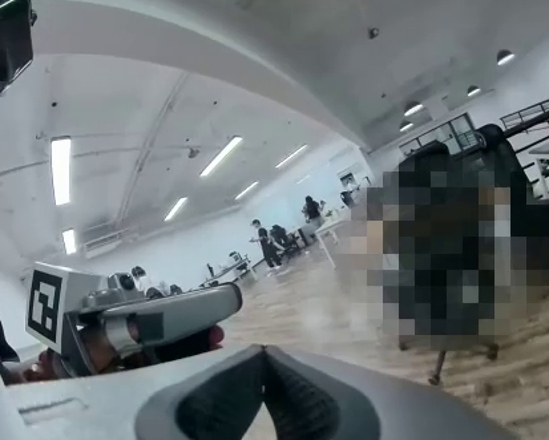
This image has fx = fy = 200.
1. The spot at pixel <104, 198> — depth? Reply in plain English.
11.6 feet.
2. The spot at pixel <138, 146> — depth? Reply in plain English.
9.7 feet.
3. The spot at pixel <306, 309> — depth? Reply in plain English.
8.5 feet.
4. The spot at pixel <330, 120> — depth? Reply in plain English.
9.1 feet.
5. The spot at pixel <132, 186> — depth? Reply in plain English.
11.9 feet.
